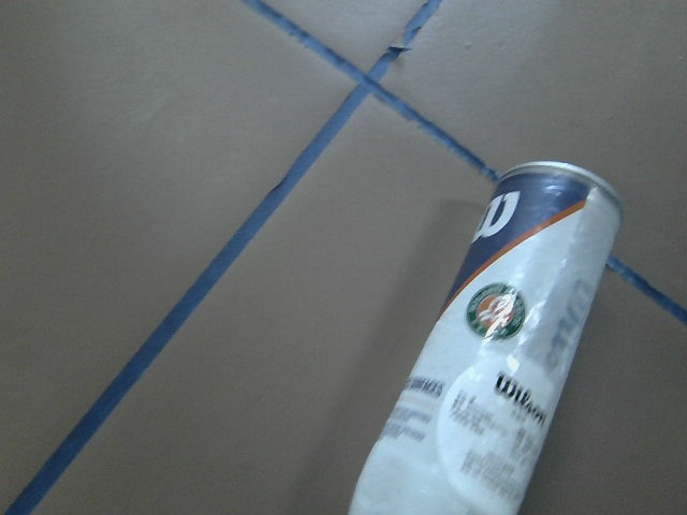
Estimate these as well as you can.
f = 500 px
Input: Guess how far pixel (x=630, y=329) is from the lens.
A: 33.6 cm
B: 6.5 cm
C: 19.4 cm
D: 11.2 cm
Output: A
Input: In this picture, how far from the camera is pixel (x=228, y=280)?
A: 50.0 cm
B: 29.3 cm
C: 85.4 cm
D: 145.7 cm
Output: B
Input: Figure out the depth difference between pixel (x=446, y=133) and the closer pixel (x=9, y=162)
A: 6.3 cm
B: 3.2 cm
Output: A
